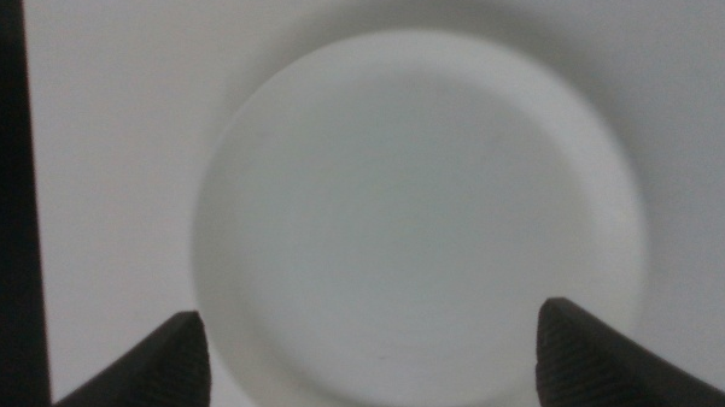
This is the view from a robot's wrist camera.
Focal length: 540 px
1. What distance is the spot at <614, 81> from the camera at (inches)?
~8.8 inches
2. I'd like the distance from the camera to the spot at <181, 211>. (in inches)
~8.9 inches
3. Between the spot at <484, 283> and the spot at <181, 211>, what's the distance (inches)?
~5.1 inches
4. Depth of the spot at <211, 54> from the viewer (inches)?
~8.7 inches
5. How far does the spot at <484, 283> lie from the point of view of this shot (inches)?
~9.1 inches
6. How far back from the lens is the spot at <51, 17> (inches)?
~8.6 inches
